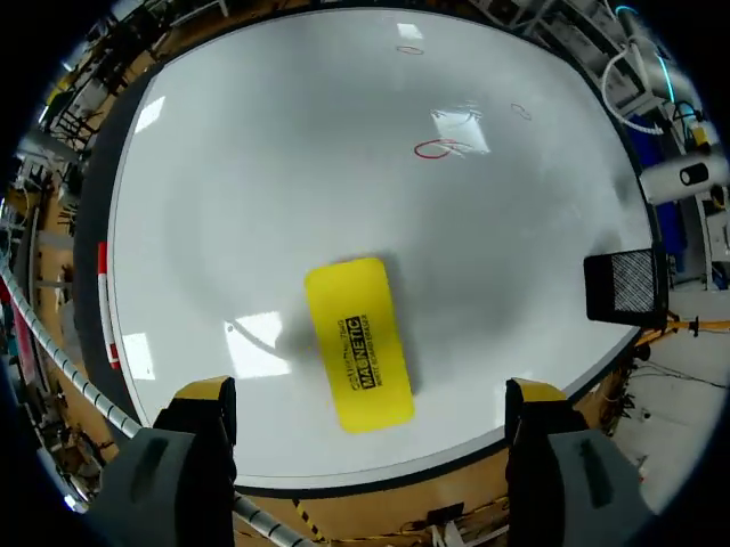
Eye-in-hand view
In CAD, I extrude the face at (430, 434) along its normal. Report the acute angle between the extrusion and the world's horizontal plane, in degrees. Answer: 90°
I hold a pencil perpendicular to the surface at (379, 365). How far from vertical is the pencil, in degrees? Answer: 1°
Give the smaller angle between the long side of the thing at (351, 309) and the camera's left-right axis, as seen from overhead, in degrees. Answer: 78°
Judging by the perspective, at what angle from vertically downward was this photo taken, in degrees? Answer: 6°
